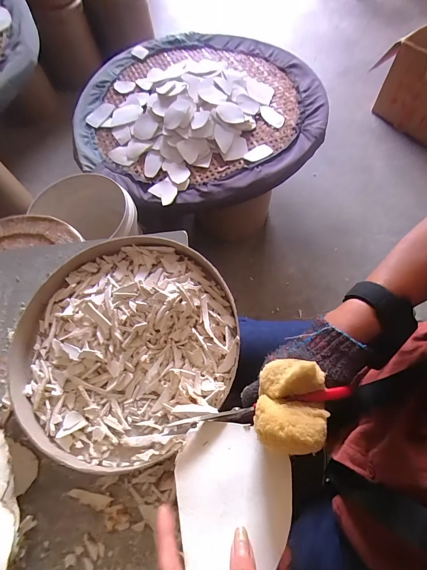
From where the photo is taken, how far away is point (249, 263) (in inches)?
40.98

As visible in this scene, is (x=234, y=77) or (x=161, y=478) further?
(x=234, y=77)

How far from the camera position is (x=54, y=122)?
49.80 inches

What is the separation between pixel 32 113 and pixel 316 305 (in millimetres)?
1413

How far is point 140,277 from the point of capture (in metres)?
0.43

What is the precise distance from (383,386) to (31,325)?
47.7 cm

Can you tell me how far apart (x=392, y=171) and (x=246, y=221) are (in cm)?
62.7

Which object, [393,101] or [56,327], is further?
[393,101]

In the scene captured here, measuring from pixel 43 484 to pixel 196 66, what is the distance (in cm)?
122.2

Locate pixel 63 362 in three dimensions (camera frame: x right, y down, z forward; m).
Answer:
(-0.205, 0.106, 0.384)

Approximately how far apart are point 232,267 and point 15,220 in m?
0.67

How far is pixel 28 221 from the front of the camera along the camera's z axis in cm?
52.7

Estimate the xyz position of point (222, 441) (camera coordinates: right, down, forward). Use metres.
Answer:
(0.009, 0.152, 0.273)

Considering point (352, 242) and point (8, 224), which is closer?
point (8, 224)

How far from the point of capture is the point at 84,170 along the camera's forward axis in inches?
35.55

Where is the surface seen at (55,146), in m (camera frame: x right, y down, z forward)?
(-0.690, -0.606, 1.229)

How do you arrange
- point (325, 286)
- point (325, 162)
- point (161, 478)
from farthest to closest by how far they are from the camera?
point (325, 162), point (325, 286), point (161, 478)

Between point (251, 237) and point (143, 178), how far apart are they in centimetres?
44.1

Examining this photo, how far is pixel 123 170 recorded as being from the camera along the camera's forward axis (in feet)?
2.94

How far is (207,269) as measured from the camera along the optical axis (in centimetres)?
42.3

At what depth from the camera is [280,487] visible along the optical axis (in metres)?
0.26

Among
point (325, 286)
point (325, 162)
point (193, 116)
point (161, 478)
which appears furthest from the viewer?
point (325, 162)

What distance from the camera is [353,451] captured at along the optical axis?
0.33 m
